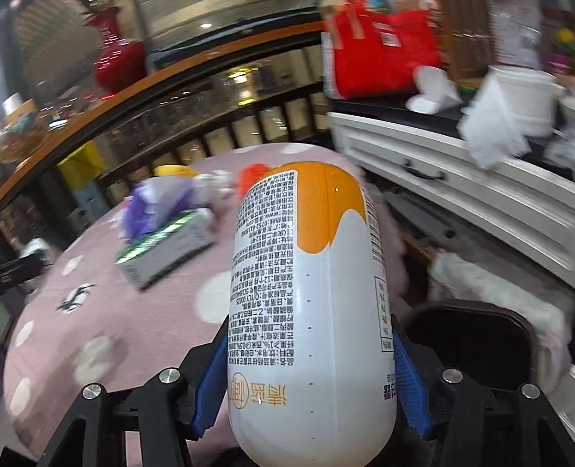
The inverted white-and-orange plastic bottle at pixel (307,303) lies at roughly 8 cm from the camera.
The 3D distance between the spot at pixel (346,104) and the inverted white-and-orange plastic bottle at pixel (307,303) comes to 73 cm.
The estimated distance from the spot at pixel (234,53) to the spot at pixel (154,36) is 29 cm.
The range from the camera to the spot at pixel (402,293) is 39 cm.
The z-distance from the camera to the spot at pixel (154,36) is 64 cm.
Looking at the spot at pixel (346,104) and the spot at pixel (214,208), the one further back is the spot at pixel (346,104).
